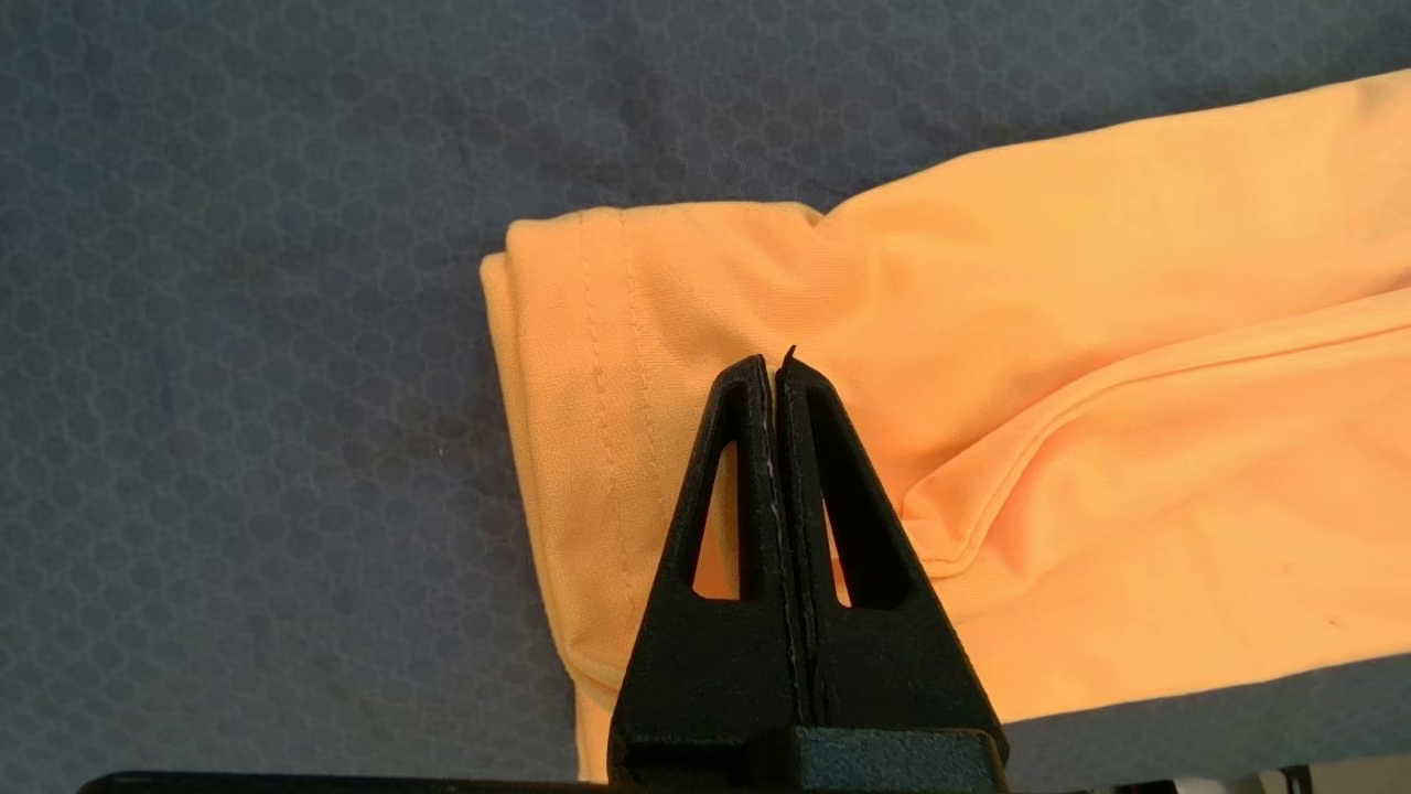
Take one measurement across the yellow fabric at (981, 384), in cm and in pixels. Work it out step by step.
Physical size ≈ 12.7 cm
Endpoints: (944, 164), (1038, 714)
Apparent size = √((1038 - 944)² + (714 - 164)²) = 558 px
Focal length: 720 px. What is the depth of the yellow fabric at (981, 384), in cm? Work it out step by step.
Depth = focal length · physical size / apparent size = 720 · 12.7 / 558 = 16.4 cm
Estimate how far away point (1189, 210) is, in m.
0.161
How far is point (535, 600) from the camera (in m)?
0.160
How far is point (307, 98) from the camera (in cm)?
14.7
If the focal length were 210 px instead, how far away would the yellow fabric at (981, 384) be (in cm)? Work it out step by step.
Depth = focal length · physical size / apparent size = 210 · 12.7 / 558 = 4.8 cm
